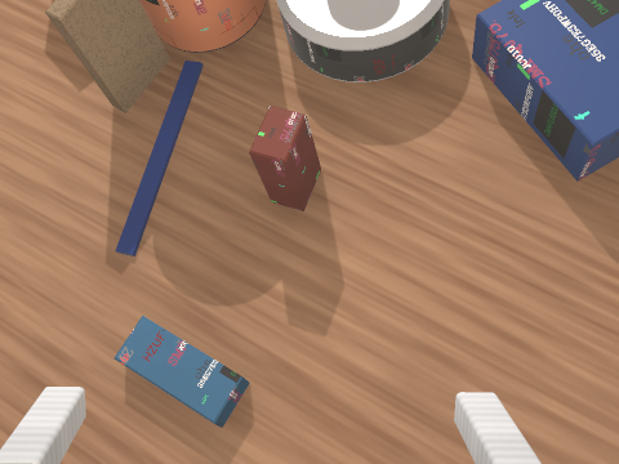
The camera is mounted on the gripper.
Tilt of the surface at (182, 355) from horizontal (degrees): 0
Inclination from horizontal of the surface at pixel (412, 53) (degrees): 90
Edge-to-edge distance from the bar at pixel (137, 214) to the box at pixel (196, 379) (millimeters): 36
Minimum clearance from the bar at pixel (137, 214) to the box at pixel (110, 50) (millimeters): 10
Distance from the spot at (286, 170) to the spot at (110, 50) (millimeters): 114
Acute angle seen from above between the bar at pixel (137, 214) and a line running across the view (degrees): 75
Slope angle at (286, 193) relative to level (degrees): 90
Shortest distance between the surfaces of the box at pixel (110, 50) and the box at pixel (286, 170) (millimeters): 92
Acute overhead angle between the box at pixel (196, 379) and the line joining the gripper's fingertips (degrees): 31
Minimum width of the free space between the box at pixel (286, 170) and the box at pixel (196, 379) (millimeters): 78
